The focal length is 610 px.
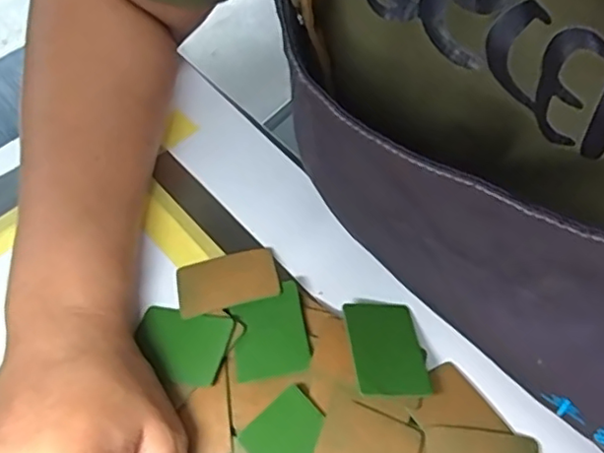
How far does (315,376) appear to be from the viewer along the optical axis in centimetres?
27.6

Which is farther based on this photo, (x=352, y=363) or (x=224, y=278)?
(x=224, y=278)

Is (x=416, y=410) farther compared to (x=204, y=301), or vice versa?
(x=204, y=301)

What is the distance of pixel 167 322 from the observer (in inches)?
11.99

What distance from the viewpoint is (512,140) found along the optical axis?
20.6 centimetres

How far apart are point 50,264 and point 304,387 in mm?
129

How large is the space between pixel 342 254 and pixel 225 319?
0.236 ft

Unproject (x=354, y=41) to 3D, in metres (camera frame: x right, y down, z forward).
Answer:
(0.020, -0.070, 0.229)

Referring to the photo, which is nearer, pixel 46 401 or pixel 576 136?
pixel 576 136

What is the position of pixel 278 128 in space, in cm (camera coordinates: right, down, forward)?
(-3.0, -12.3, 75.9)

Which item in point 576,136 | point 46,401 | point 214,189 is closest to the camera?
point 576,136

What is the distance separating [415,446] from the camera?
0.263 meters

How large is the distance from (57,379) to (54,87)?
157 mm

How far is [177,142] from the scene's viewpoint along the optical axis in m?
0.374

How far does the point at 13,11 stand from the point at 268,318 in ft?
2.632

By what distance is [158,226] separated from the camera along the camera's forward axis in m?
0.341

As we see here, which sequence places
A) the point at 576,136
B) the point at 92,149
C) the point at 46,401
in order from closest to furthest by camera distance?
the point at 576,136
the point at 46,401
the point at 92,149

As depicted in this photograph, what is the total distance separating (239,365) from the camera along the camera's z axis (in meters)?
0.284

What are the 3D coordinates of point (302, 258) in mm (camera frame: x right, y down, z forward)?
(1, 17, 328)

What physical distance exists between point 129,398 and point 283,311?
3.38 inches

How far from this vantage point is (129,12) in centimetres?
33.4

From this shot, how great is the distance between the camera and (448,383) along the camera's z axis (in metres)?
0.284

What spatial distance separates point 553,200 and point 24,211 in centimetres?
23.9
